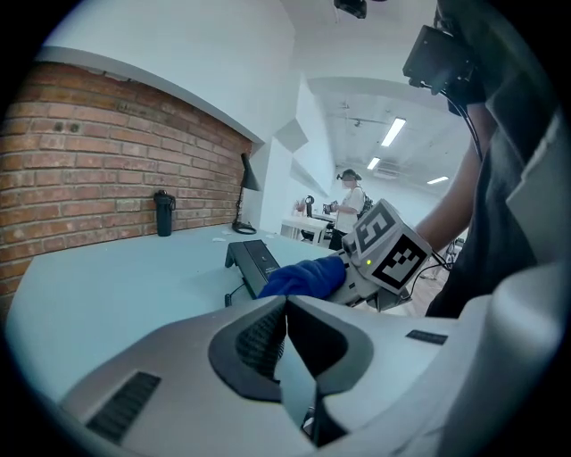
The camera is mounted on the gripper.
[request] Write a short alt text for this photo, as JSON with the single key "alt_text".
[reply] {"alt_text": "Fisheye view past gripper jaws of a pale table with a black bottle, a desk lamp and a bunched blue item, beside a brick wall."}
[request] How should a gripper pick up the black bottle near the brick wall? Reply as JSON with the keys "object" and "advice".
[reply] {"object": "black bottle", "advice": "Close the jaws around the middle of its body, keep it upright and lift it straight up."}
[request] Find the depth of the point at x=408, y=194. [feet] Number only.
[reply] 12.9
[request] Need to know the nearer one: the point @ x=303, y=275 or the point at x=345, y=146.
[reply] point @ x=303, y=275
[request] What's the z-distance of the point at x=406, y=208 from the camera in feet? Number only.
[reply] 13.2
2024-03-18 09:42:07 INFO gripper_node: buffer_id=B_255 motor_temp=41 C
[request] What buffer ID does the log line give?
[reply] The log line gives the buffer ID as B_255.
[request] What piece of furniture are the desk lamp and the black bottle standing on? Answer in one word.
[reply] Table
[request] Along the viewing direction, how far away is the point at x=203, y=112 in feet? Number only.
[reply] 1.8
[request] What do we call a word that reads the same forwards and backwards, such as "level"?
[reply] A word that reads the same in both directions is called a palindrome.
